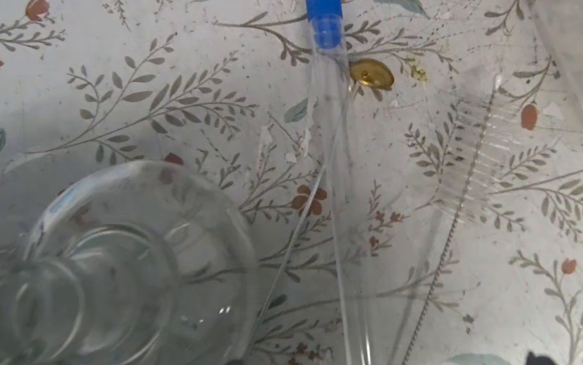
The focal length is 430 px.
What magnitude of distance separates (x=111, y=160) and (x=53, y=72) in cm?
5.1

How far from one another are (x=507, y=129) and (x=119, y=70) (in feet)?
0.584

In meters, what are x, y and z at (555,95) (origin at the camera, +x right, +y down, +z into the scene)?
(0.115, -0.035, 0.167)

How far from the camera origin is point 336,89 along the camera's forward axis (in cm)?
19.1

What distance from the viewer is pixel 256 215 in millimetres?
194

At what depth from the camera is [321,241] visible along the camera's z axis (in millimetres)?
186

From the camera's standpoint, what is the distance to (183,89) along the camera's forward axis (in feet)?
0.685

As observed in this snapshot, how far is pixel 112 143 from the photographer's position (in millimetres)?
214

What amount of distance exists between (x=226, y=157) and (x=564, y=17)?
160 mm

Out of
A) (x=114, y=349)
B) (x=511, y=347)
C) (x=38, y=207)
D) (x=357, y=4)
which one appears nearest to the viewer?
(x=114, y=349)

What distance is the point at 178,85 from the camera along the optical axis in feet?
0.689

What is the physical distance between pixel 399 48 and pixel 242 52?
7.2 centimetres

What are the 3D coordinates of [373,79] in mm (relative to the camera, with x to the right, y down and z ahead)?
(37, -43, 187)

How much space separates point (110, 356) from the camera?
0.464ft

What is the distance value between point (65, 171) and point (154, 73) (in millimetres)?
55

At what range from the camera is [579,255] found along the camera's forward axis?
159mm

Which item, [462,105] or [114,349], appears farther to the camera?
[462,105]

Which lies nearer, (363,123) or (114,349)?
(114,349)

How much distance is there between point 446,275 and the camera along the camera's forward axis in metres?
0.172

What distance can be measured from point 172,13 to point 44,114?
0.234ft

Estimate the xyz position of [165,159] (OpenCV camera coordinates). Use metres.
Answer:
(-0.053, -0.011, 0.207)

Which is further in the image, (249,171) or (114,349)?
(249,171)

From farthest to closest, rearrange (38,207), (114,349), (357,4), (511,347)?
(38,207), (357,4), (511,347), (114,349)
